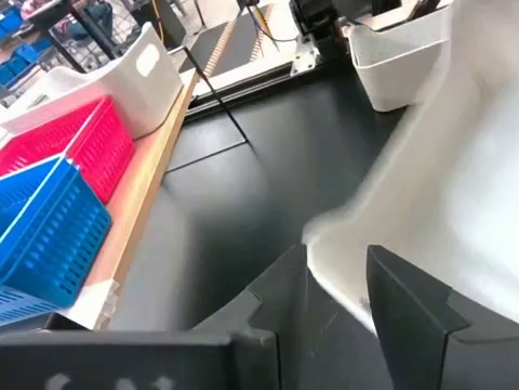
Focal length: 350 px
How should I move, left or right, to get my gripper in line with the blue basket at pixel (21, 244)?
Should be left.
I need the approach-axis distance from the fingertips to the blue basket at pixel (21, 244).
Something like 4.5 inches.
